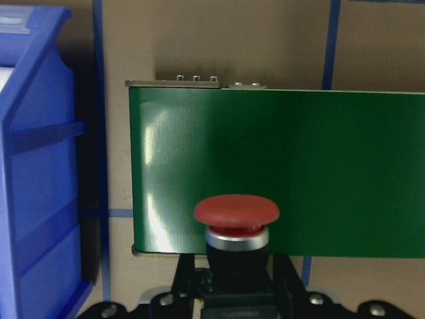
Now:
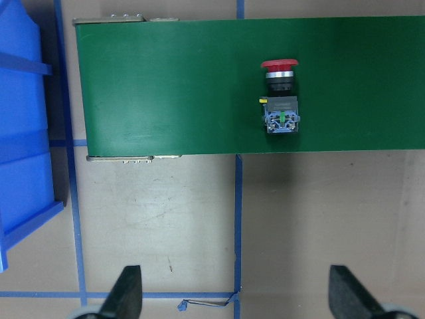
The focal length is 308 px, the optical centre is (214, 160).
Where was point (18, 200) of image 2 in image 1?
[44, 304]
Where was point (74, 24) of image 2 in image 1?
[128, 86]
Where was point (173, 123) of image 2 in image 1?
hidden
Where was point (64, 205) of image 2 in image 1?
[94, 283]
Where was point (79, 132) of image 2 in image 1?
[117, 201]
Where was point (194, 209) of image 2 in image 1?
hidden
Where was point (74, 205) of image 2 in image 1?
[105, 284]
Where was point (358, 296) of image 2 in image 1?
on the gripper
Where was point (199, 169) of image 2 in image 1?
hidden
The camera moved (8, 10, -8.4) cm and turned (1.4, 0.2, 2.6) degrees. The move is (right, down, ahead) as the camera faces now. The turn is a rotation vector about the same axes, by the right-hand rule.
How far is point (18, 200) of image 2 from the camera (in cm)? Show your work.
Same point in image 1: (44, 304)
Lens distortion: small
Without the rotation = (44, 304) rotated by (-1.4, -0.2, -2.6) degrees = (47, 321)
Shift in y = 321 - 200 = 121 px
Pixels from centre = 321 - 160 = 161 px
Depth = (focal length × move down - pixels from centre × move ahead) / shift = (308 × 10 - 161 × (-8.4)) / 121 = (3080 - (-1352.4)) / 121 = 4432.4 / 121 = 36.6 cm
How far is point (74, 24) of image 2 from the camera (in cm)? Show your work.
Same point in image 1: (128, 86)
Lens distortion: small
Without the rotation = (128, 86) rotated by (-1.4, -0.2, -2.6) degrees = (124, 98)
Shift in y = 98 - 24 = 74 px
Pixels from centre = 98 - 160 = -62 px
Depth = (focal length × move down - pixels from centre × move ahead) / shift = (308 × 10 - (-62) × (-8.4)) / 74 = (3080 - 520.8) / 74 = 2559.2 / 74 = 34.6 cm
